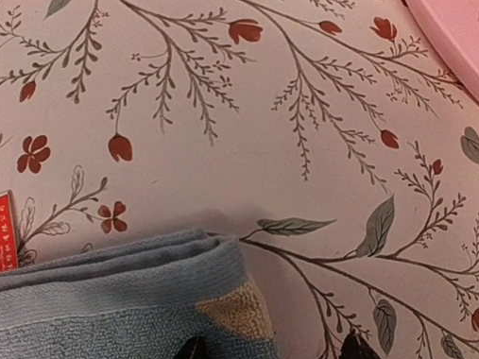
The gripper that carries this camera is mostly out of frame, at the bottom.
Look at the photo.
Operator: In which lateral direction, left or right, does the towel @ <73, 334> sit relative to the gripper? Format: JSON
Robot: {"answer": "left"}
